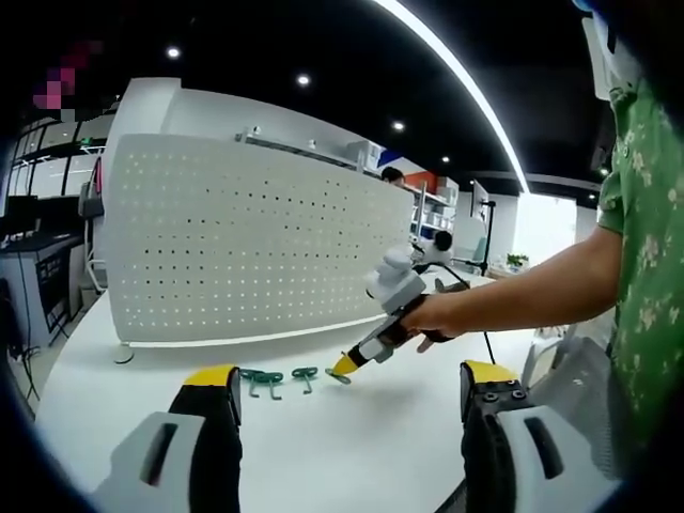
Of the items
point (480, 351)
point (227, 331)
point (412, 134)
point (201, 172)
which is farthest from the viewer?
point (412, 134)

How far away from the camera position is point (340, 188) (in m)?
0.465

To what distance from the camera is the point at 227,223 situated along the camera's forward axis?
0.341 meters

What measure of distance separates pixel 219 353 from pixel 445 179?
5.387 metres

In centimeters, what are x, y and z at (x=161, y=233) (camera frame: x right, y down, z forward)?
(-29.9, -4.6, 27.1)

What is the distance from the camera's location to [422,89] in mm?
2138

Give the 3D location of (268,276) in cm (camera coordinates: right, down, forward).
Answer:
(-14.8, 2.7, 40.9)

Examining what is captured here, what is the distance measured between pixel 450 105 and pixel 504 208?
3.612 metres

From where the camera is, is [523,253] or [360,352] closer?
[360,352]

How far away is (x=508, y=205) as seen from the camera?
4612 mm

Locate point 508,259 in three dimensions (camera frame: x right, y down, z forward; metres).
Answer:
(2.802, -0.046, 3.229)

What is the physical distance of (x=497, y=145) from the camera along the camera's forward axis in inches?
118.12

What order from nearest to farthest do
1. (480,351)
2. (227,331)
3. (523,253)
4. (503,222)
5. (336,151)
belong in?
(227,331), (480,351), (336,151), (523,253), (503,222)

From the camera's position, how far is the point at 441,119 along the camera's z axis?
8.972 ft

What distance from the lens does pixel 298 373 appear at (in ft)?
1.064

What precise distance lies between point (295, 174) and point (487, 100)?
2452 millimetres

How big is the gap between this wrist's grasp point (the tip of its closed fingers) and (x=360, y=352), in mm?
175

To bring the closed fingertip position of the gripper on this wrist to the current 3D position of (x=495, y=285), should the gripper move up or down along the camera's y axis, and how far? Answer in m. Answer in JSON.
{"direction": "up", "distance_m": 0.021}

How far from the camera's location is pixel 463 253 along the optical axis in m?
3.733

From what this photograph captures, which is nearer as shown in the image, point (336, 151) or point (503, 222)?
point (336, 151)

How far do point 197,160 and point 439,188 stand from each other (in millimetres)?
5281

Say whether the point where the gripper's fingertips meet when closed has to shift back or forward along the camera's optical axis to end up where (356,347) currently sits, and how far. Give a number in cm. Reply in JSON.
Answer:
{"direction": "forward", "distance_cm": 16.8}

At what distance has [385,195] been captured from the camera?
549 millimetres

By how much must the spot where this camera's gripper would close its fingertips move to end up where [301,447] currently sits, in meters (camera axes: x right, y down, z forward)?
(-0.050, 0.164, 0.068)

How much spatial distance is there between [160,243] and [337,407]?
14.66 inches

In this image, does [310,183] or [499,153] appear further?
[499,153]

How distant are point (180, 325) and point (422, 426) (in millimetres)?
427
